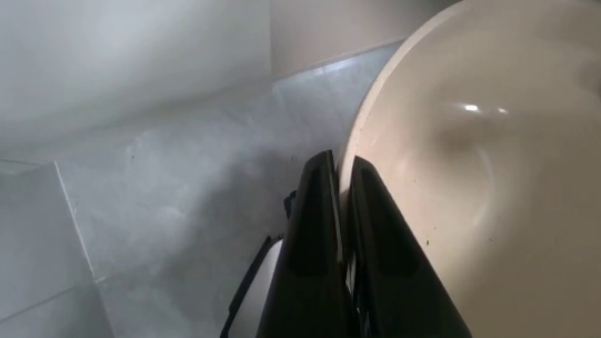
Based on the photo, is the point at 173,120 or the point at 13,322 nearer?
the point at 13,322

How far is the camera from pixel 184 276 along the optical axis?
0.708m

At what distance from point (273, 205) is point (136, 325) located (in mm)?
356

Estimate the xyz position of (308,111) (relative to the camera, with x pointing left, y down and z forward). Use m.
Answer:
(-0.015, -0.113, 0.728)

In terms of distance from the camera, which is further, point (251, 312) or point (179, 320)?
point (179, 320)

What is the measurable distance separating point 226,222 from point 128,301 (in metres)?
0.241

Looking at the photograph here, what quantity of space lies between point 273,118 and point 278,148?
59mm

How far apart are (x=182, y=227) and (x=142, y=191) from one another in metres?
0.100

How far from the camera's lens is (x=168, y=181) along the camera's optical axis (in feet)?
2.277

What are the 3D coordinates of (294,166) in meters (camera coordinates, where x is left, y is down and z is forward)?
(0.012, -0.005, 0.728)

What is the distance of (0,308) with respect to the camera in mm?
445

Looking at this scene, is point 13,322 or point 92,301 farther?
point 92,301

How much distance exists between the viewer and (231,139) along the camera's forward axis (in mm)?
708

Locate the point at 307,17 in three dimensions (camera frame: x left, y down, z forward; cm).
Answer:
(-1.1, -25.8, 62.4)

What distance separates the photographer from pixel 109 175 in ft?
2.227

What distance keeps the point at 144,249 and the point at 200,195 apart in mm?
148

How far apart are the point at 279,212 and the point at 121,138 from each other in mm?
315

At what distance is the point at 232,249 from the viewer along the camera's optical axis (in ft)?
2.351

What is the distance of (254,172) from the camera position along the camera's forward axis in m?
0.716

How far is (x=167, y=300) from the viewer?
70.6 cm

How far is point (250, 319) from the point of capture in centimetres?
48.3
